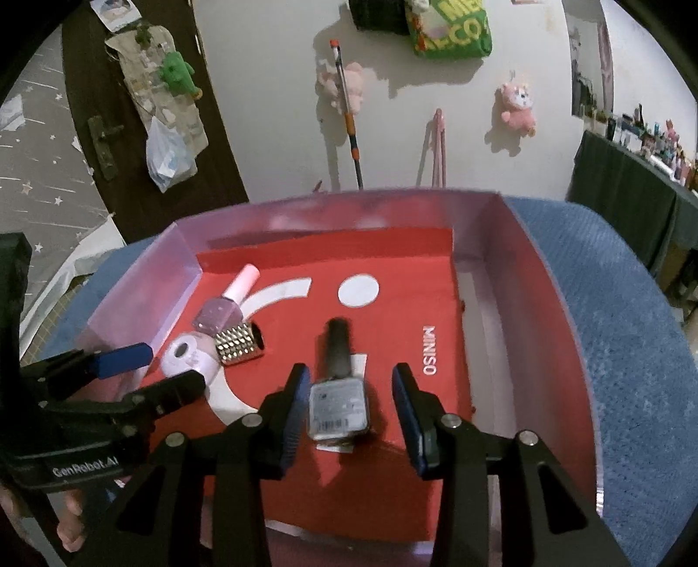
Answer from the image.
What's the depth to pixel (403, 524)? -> Maybe 0.095 meters.
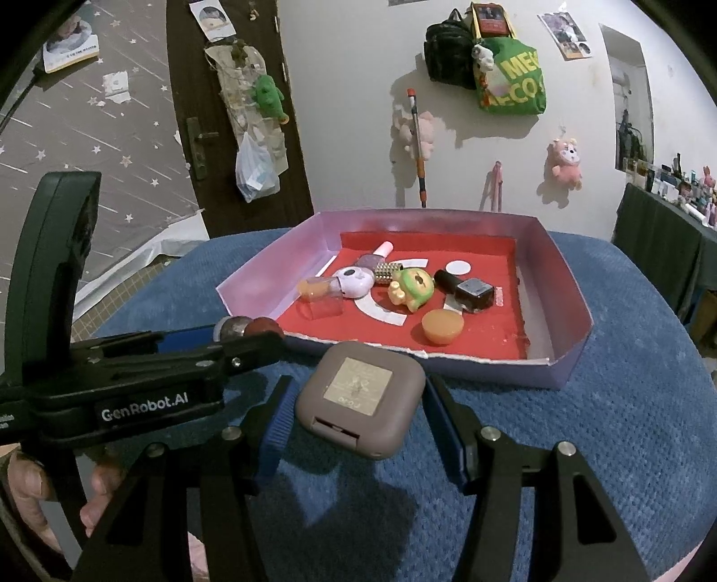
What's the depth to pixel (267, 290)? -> Maybe 0.309 meters.
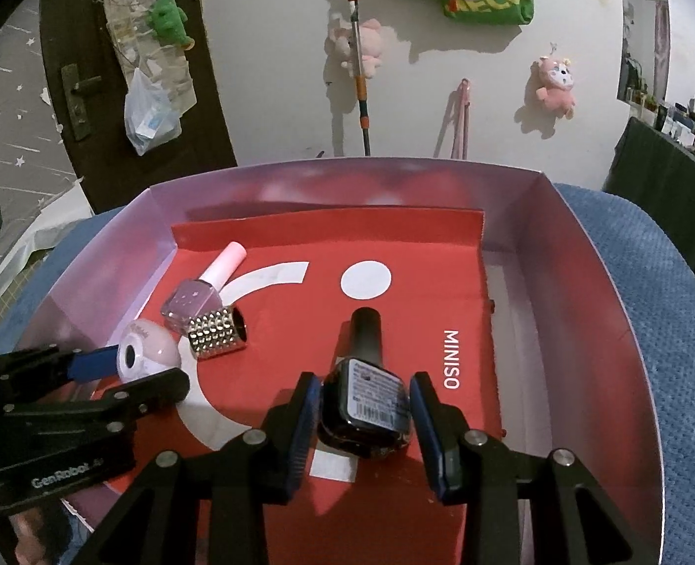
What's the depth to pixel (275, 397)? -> Maybe 0.145 meters.
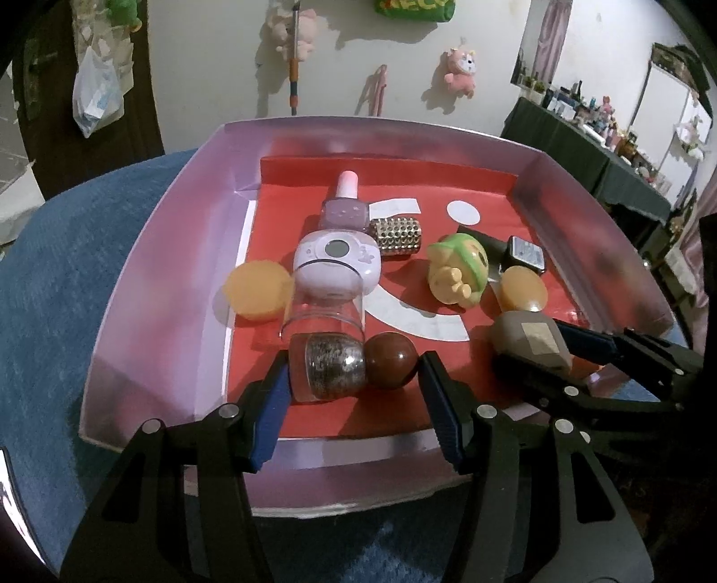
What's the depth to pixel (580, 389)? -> Maybe 0.080 meters.
